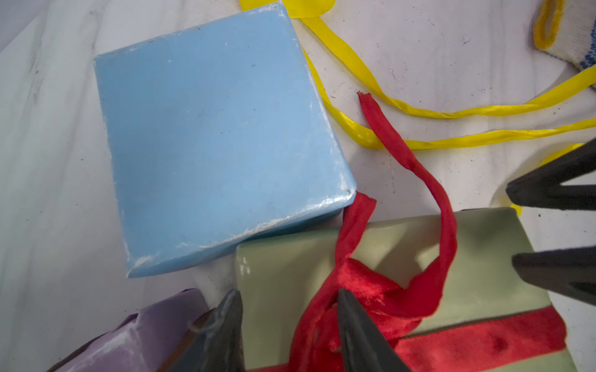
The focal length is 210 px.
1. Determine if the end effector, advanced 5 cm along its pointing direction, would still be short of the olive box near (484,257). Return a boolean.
false
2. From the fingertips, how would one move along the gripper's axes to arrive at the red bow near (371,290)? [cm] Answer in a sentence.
It needs 3.7 cm right, 0.1 cm up and 0.5 cm forward.
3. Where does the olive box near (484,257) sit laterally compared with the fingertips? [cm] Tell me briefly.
Approximately 10.8 cm right.
